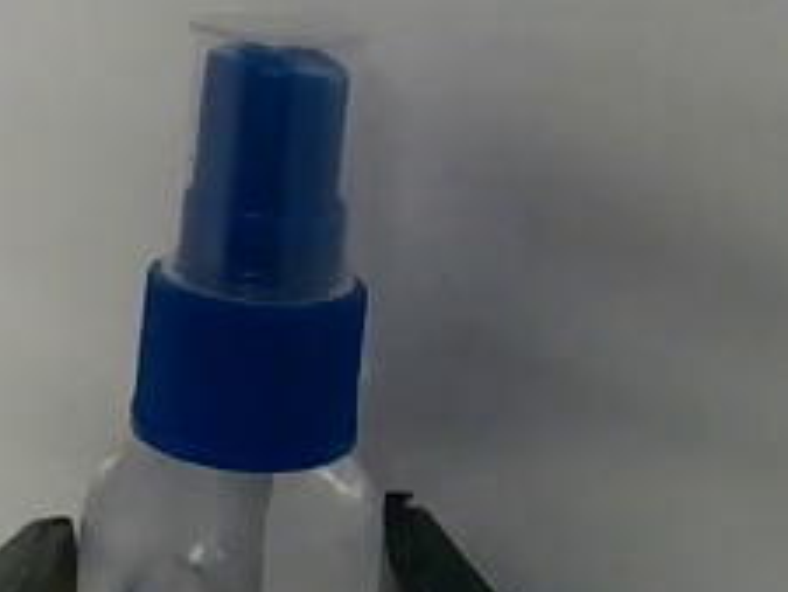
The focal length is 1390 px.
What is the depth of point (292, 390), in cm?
12.7
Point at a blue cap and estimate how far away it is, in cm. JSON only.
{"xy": [253, 313], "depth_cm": 12.4}
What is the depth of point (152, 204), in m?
0.169
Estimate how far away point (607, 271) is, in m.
0.146
